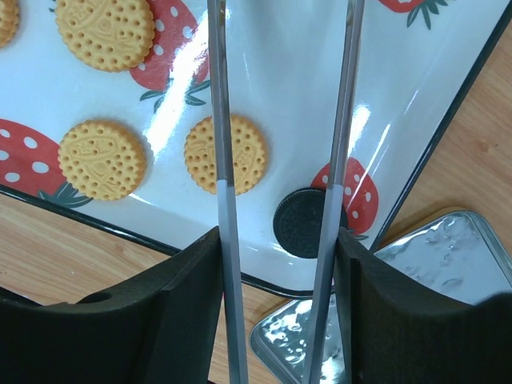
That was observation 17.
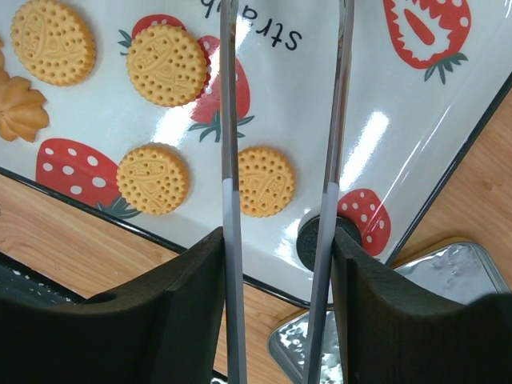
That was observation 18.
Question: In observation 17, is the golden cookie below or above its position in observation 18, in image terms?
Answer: below

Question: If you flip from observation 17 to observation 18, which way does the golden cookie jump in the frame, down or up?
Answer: up

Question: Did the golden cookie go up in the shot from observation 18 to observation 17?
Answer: no

